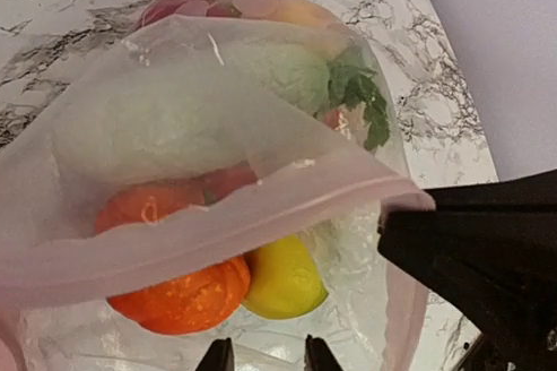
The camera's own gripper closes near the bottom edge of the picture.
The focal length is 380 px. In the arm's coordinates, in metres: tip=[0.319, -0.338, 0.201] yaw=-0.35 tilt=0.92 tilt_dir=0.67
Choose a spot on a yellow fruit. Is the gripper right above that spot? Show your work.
Yellow fruit: at (287, 290)
Going straight down, the gripper lands at: (179, 328)
Gap right in the picture ≈ 0.061 m
Gap up in the picture ≈ 0.016 m
Picture right, in the arm's axes = (cos(yaw), sin(yaw)) = (cos(-0.35), sin(-0.35)) = (0.939, -0.343)
Picture up, in the arm's axes = (-sin(yaw), cos(yaw)) = (0.343, 0.939)
Move = gap right · picture right + gap up · picture up = 0.061 · (0.939, -0.343) + 0.016 · (0.343, 0.939) = (0.063, -0.006) m
New position = tip + move = (0.319, -0.338) + (0.063, -0.006) = (0.382, -0.344) m
Length of the move = √(0.063² + (-0.006)²) = 0.063 m
Lined up (within 0.02 m)? 0.063 ≥ 0.02, so no
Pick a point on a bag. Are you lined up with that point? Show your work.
Bag: at (147, 117)
Going straight down, the gripper lands at: (179, 328)
Gap right in the picture ≈ -0.023 m
Gap up in the picture ≈ 0.084 m
Picture right, in the arm's axes = (cos(yaw), sin(yaw)) = (cos(-0.35), sin(-0.35)) = (0.939, -0.343)
Picture up, in the arm's axes = (-sin(yaw), cos(yaw)) = (0.343, 0.939)
Move = gap right · picture right + gap up · picture up = -0.023 · (0.939, -0.343) + 0.084 · (0.343, 0.939) = (0.007, 0.087) m
New position = tip + move = (0.319, -0.338) + (0.007, 0.087) = (0.326, -0.251) m
Length of the move = √(0.007² + 0.087²) = 0.087 m
Lined up (within 0.02 m)? 0.087 ≥ 0.02, so no
